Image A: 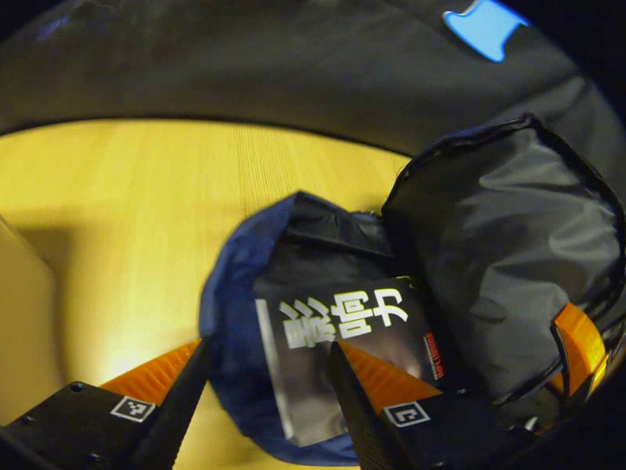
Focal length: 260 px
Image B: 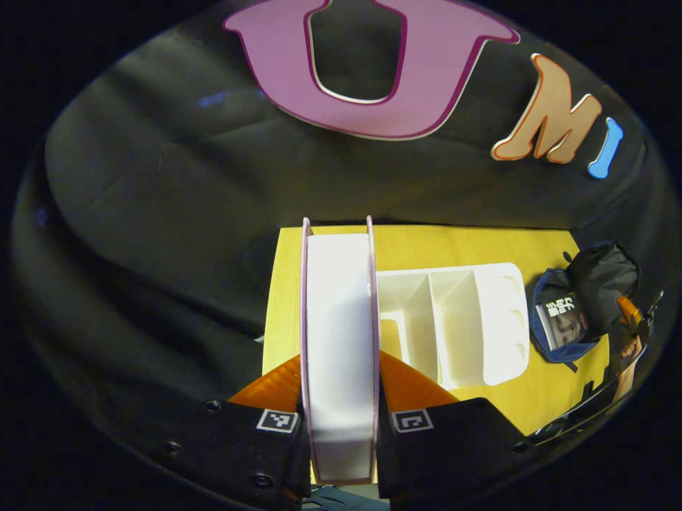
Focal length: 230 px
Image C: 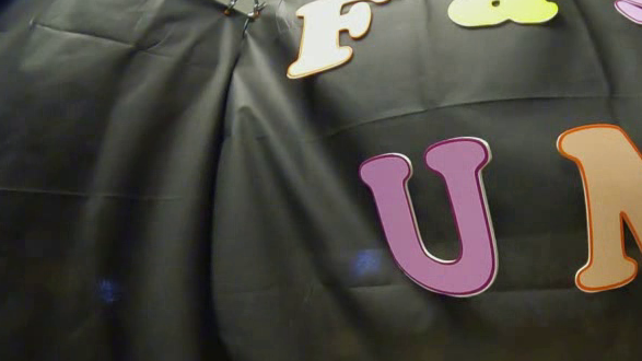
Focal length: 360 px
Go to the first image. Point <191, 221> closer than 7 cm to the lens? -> no
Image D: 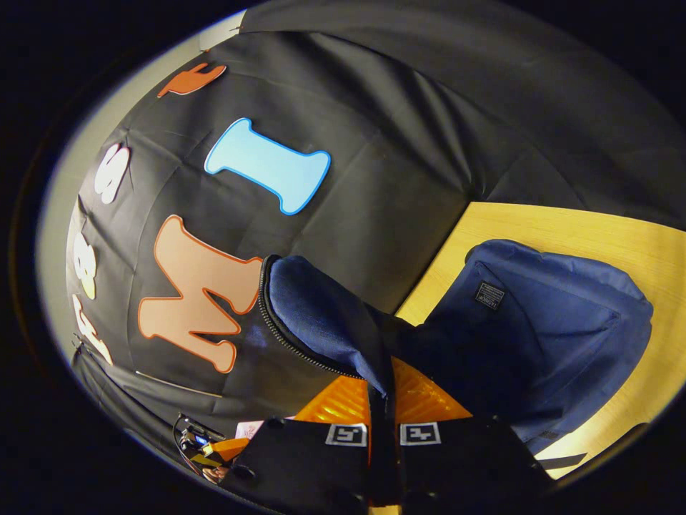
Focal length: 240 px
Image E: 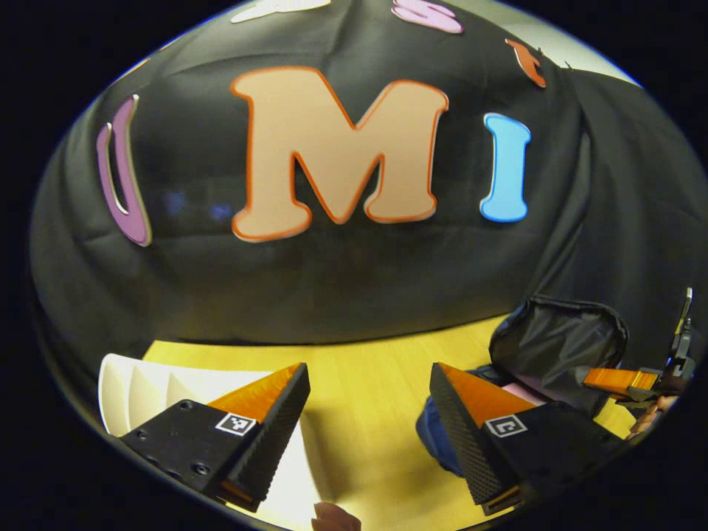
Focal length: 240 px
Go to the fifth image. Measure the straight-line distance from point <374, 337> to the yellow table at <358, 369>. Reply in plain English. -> ~10.1 cm
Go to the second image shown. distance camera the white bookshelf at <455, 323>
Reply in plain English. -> Around 37.8 cm.
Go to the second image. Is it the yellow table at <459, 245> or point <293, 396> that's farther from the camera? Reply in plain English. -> The yellow table at <459, 245> is more distant.
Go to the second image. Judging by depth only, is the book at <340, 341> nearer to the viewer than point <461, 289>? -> yes
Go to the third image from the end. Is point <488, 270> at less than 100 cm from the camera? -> yes
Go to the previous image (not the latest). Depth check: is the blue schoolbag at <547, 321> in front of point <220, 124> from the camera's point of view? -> yes
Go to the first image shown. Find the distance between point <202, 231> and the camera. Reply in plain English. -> Around 16.9 cm.
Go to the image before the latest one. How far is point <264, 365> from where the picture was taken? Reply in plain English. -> 50.2 cm from the camera.
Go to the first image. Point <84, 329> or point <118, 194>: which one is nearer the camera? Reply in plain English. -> Going with point <84, 329>.
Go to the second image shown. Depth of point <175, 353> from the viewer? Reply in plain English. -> Maybe 44.3 cm.
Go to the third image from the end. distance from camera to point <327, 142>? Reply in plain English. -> I'd estimate 78.5 cm.
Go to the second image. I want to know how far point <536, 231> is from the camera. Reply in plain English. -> About 60.2 cm from the camera.
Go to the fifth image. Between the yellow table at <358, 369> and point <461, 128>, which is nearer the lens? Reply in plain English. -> Point <461, 128>, I think.
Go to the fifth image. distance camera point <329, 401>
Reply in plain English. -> Roughly 38.5 cm.
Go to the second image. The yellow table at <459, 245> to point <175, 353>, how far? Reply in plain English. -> Roughly 85.7 cm.
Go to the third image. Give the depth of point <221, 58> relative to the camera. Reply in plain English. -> Estimated at 90.5 cm.
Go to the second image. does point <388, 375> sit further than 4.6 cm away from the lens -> yes
